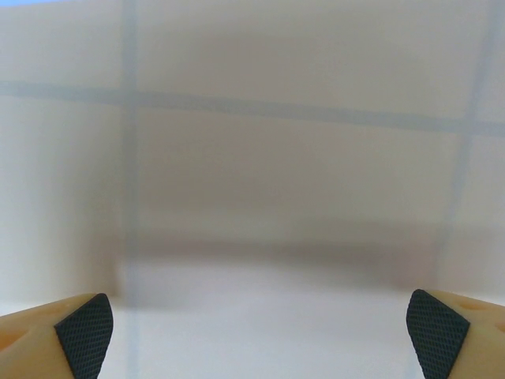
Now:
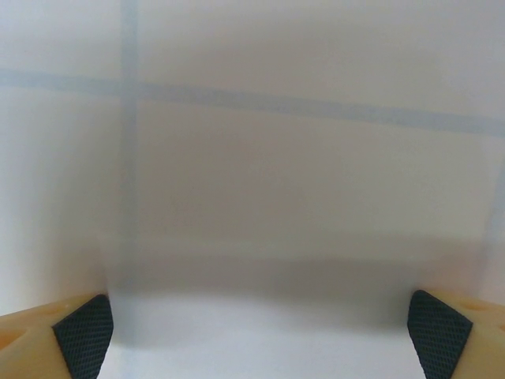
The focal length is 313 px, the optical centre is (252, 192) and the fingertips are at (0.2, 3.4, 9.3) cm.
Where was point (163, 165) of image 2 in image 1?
[164, 164]
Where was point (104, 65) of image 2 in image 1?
[108, 78]
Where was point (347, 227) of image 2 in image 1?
[330, 213]
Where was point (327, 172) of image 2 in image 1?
[311, 168]
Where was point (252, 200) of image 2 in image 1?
[246, 193]
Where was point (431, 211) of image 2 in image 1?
[400, 200]
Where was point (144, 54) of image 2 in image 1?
[142, 68]
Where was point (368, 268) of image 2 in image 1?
[350, 249]
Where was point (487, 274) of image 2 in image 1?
[447, 254]
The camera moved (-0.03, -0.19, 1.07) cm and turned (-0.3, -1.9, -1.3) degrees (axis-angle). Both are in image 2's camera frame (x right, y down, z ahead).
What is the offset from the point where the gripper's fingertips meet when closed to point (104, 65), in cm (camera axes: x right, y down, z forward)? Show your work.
In image 1: (108, 78)
Lens distortion: small
Corrected for the turn = (108, 78) rotated by (0.3, 1.9, 1.3) degrees = (123, 75)
Parallax in x = 123 - 104 = 19 px
Pixels from centre = 123 - 252 = -129 px
Depth = (focal length * move right - pixels from centre * move ahead) / parallax = (313 * (-0.03) - (-129) * 1.07) / 19 = (-9.39 - (-138.03)) / 19 = 128.64 / 19 = 6.8 cm
Right of the camera = (x - centre x) * depth / focal length = (104 - 252) * 6.8 / 313 = -3.2 cm
Down from the camera = (y - centre y) * depth / focal length = (65 - 192) * 6.8 / 313 = -2.8 cm
From the fingertips = (right, down, depth) - fingertips = (-3.2, -2.8, 6.8) - (0.2, 3.4, 9.3) = (-3.4, -6.2, -2.5) cm
Is that point where the fingertips would close? no
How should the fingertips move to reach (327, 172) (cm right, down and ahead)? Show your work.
In image 1: (311, 168)
Lens distortion: small
Corrected for the turn = (311, 168) rotated by (0.3, 1.9, 1.3) degrees = (322, 168)
Parallax in x = 322 - 327 = -5 px, too small to triangulate
Estimated depth: about 8.1 cm
Right of the camera = (x - centre x) * depth / focal length = (327 - 252) * 8.1 / 313 = 1.9 cm
Down from the camera = (y - centre y) * depth / focal length = (172 - 192) * 8.1 / 313 = -0.5 cm
From the fingertips = (right, down, depth) - fingertips = (1.9, -0.5, 8.1) - (0.2, 3.4, 9.3) = (1.7, -3.9, -1.2) cm
Is that point where the fingertips would close? no
